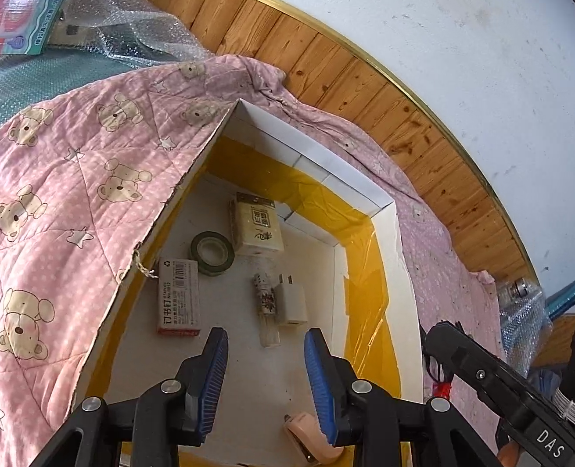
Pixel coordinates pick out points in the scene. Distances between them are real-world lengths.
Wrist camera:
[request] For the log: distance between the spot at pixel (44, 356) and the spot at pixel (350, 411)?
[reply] Roughly 22.5 cm in a straight line.
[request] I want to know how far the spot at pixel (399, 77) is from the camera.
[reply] It's about 49.9 cm away.
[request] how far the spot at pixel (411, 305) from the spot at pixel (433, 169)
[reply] Roughly 52.5 cm in a straight line.
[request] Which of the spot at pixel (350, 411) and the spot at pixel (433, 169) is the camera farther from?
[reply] The spot at pixel (433, 169).
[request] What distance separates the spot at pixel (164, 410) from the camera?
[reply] I'd estimate 5.9 cm.
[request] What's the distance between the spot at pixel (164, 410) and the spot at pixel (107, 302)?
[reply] 17.6 cm or so.
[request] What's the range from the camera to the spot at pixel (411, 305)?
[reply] Roughly 22.8 cm.
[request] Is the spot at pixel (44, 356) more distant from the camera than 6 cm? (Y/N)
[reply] Y
